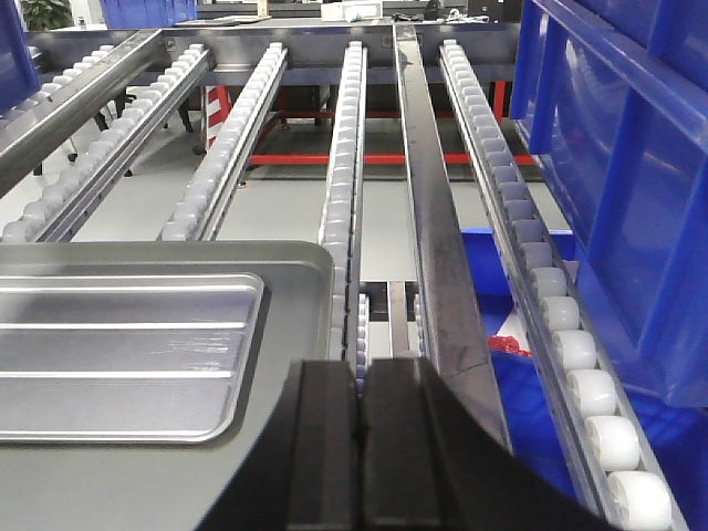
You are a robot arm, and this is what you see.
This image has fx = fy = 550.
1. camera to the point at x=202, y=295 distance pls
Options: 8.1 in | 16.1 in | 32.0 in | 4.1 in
16.1 in
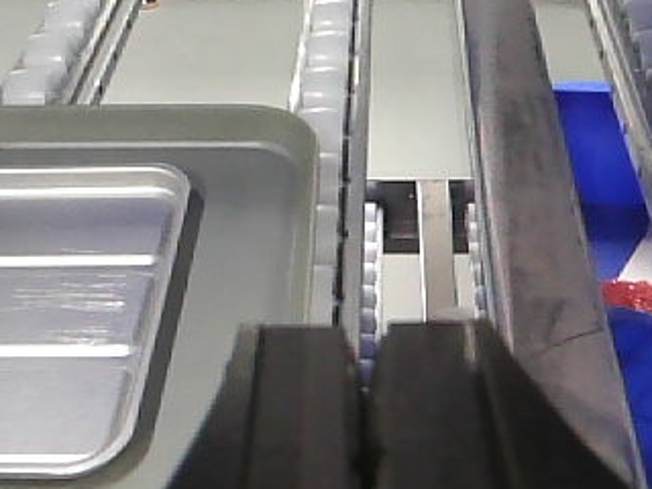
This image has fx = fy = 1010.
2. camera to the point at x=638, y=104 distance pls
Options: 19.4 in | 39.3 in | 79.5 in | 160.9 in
19.4 in
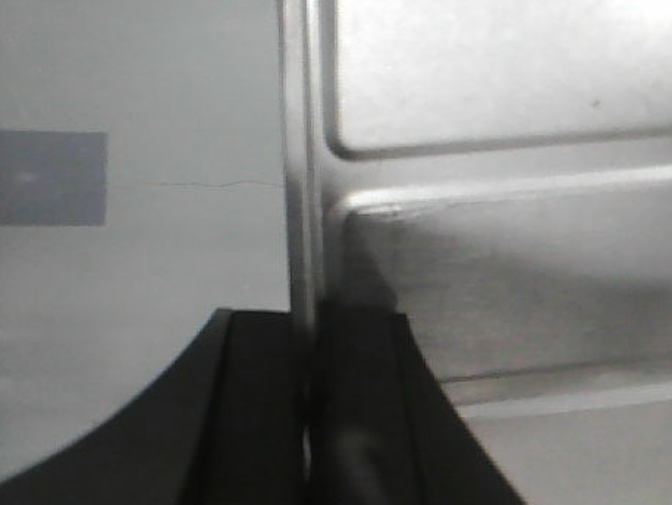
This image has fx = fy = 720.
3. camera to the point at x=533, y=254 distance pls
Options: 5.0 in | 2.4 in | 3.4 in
5.0 in
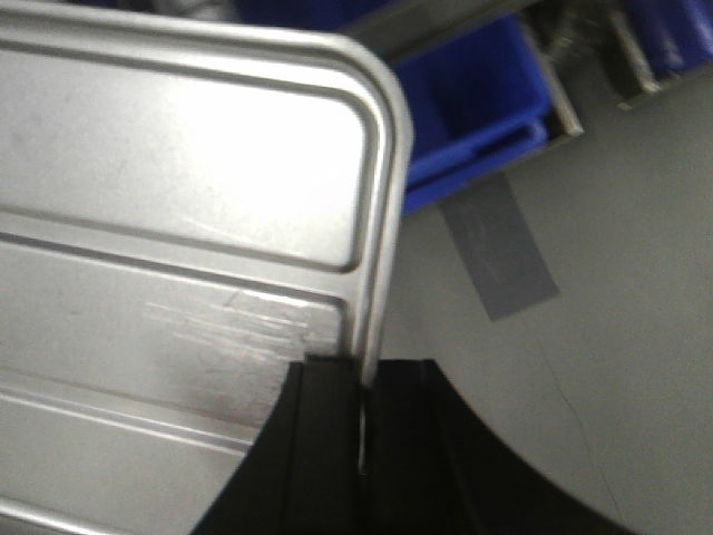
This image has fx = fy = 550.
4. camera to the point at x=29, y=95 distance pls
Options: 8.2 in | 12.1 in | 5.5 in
5.5 in
